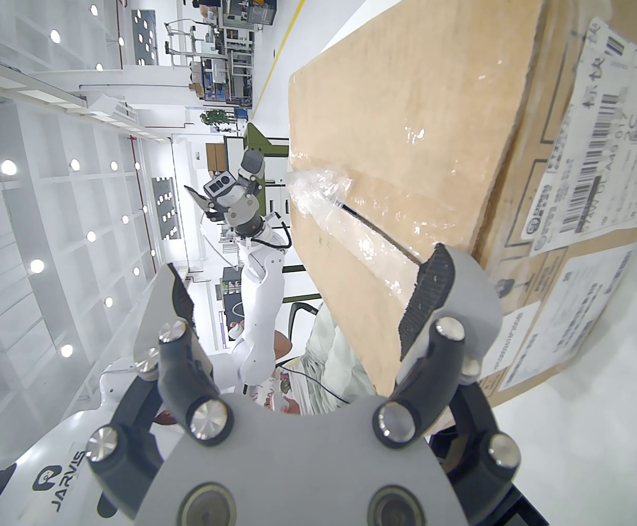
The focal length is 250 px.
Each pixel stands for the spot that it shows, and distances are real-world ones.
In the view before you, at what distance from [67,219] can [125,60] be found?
3.657m

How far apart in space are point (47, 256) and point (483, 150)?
540.9cm

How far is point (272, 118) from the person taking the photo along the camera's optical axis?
385.0 cm

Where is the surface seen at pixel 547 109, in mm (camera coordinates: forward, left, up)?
(67, -70, 46)

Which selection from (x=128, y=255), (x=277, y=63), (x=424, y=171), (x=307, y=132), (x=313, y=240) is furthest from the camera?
(x=128, y=255)

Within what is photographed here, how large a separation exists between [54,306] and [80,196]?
6.516 ft

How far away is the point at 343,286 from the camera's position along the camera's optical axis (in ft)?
0.735

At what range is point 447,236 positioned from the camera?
0.330ft

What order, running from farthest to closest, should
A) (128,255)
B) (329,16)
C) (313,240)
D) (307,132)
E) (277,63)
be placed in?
(128,255) → (277,63) → (329,16) → (313,240) → (307,132)

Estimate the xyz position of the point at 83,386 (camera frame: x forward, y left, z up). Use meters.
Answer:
(3.809, 3.913, -2.066)

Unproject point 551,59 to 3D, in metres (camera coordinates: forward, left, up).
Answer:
(0.061, -0.067, 0.058)

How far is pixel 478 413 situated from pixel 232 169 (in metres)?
1.890

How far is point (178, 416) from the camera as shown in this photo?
0.197 feet

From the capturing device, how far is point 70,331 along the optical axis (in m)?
3.805

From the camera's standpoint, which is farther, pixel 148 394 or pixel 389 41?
pixel 389 41

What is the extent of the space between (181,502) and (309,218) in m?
0.259

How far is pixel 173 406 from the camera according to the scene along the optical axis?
0.202 ft

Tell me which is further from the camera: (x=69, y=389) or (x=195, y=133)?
(x=195, y=133)

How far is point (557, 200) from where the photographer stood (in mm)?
87

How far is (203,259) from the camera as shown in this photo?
6452 mm

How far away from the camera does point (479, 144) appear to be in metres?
0.080

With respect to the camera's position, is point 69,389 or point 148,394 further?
point 69,389

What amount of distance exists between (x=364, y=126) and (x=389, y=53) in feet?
0.134
